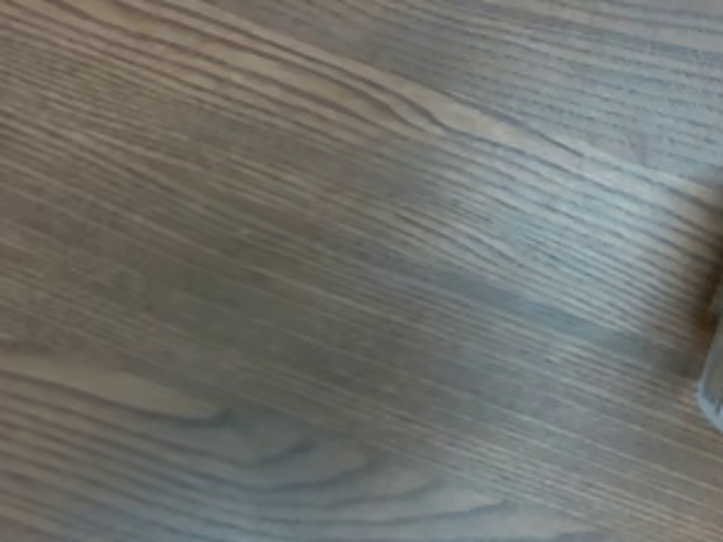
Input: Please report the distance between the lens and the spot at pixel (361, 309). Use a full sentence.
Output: The distance between the lens and the spot at pixel (361, 309) is 359 mm.
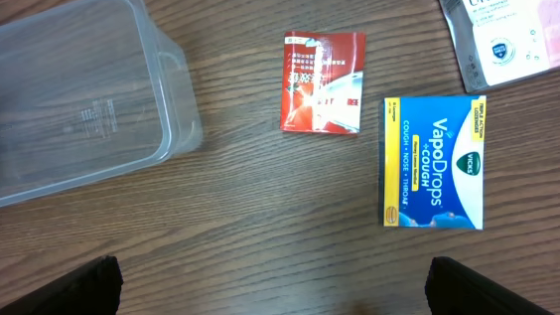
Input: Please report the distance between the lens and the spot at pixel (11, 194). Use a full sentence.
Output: The distance between the lens and the spot at pixel (11, 194) is 359 mm.
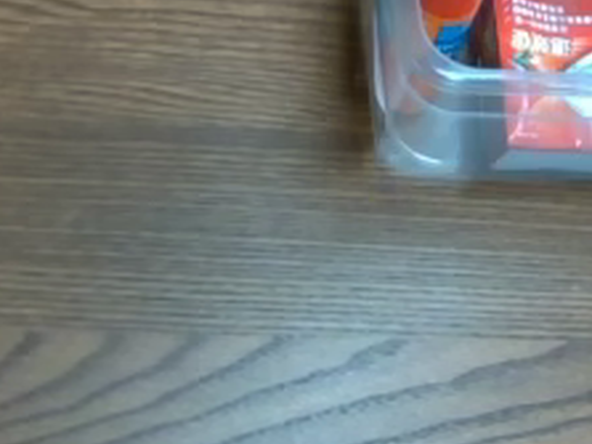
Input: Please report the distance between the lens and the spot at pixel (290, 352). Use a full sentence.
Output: The distance between the lens and the spot at pixel (290, 352) is 340 mm.
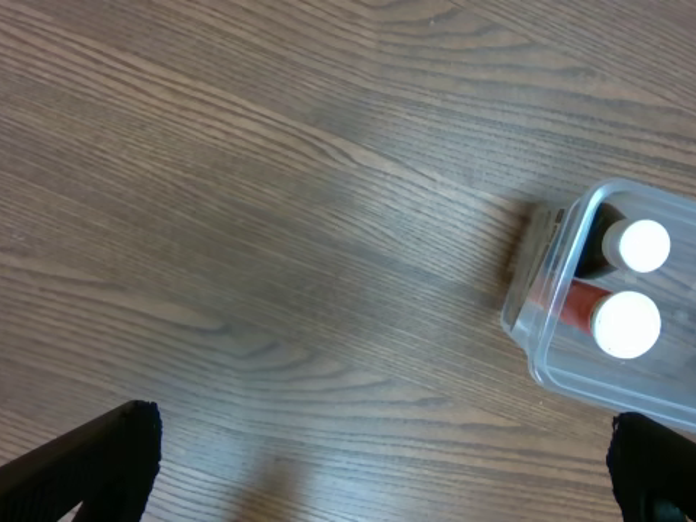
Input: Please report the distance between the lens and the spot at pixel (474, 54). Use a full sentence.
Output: The distance between the lens and the spot at pixel (474, 54) is 346 mm.
